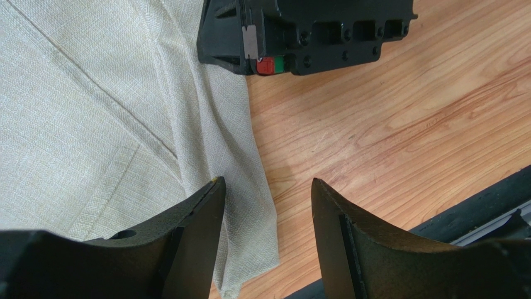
Centering the tool tip on the black strip located at x=507, y=194 calls for a sideways translation of 18.2 cm to the right.
The approach depth from the fingertips to the black strip located at x=507, y=194 is about 2.6 cm.
The side of the gripper that the cloth located at x=126, y=121 is on is the left.
Ignoring sideways offset, the cloth located at x=126, y=121 is ahead of the fingertips along the approach axis by 4.5 cm.
